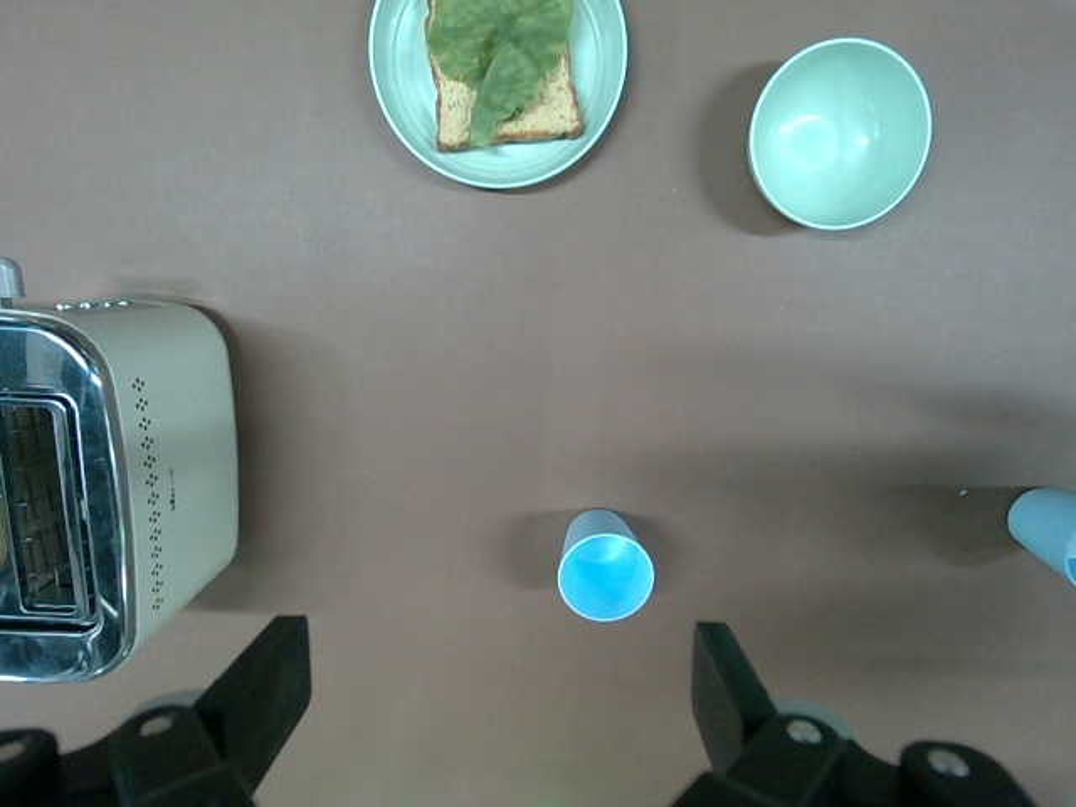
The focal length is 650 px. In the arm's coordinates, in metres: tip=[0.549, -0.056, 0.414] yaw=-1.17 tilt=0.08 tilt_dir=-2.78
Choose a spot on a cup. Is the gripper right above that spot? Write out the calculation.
Cup: at (607, 570)
Spot straight below the gripper: (533, 402)
Gap right in the picture: about 0.064 m
Gap up in the picture: about -0.147 m
Picture right, in the arm's axes = (cos(yaw), sin(yaw)) = (cos(-1.17), sin(-1.17)) = (0.390, -0.921)
Picture up, in the arm's axes = (-sin(yaw), cos(yaw)) = (0.921, 0.390)
Move = gap right * picture right + gap up * picture up = 0.064 * (0.390, -0.921) + (-0.147) * (0.921, 0.390) = (-0.110, -0.116) m
Goal = tip + move = (0.549, -0.056) + (-0.110, -0.116) = (0.439, -0.172) m
Length of the move = sqrt((-0.110)^2 + (-0.116)^2) = 0.160 m
Lined up (within 0.02 m)? 0.160 >= 0.02, so no
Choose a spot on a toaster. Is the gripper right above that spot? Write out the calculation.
Toaster: at (118, 404)
Spot straight below the gripper: (533, 402)
Gap right in the picture: about -0.258 m
Gap up in the picture: about 0.029 m
Picture right, in the arm's axes = (cos(yaw), sin(yaw)) = (cos(-1.17), sin(-1.17)) = (0.390, -0.921)
Picture up, in the arm's axes = (-sin(yaw), cos(yaw)) = (0.921, 0.390)
Move = gap right * picture right + gap up * picture up = -0.258 * (0.390, -0.921) + 0.029 * (0.921, 0.390) = (-0.074, 0.249) m
Goal = tip + move = (0.549, -0.056) + (-0.074, 0.249) = (0.475, 0.193) m
Length of the move = sqrt((-0.074)^2 + 0.249^2) = 0.260 m
Lined up (within 0.02 m)? 0.260 >= 0.02, so no
